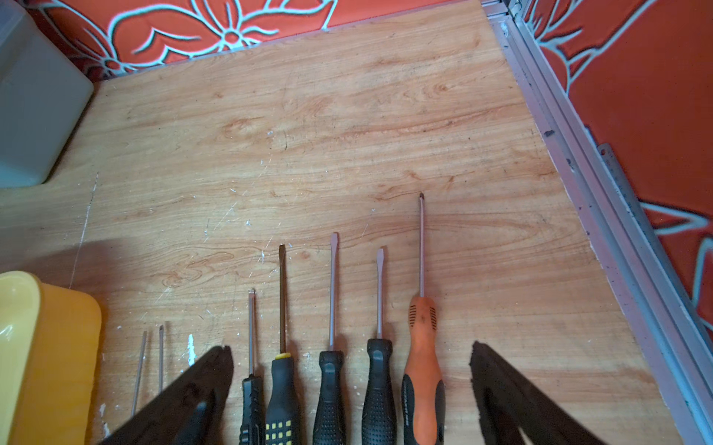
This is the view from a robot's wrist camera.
Query: How far forward must the end effector still travel before its fingertips draw level with the black-handled screwdriver at (380, 408)? In centimeters, please. A rough figure will do. Say it as you would aloud.
Result: Four centimetres
Query: What move in the plane at right angles to the fingers makes the tool tip face the black-handled screwdriver at (380, 408) head-on? In centimeters, please. A rough figure will do. Say it as you would aloud.
Result: Right two centimetres and down eleven centimetres
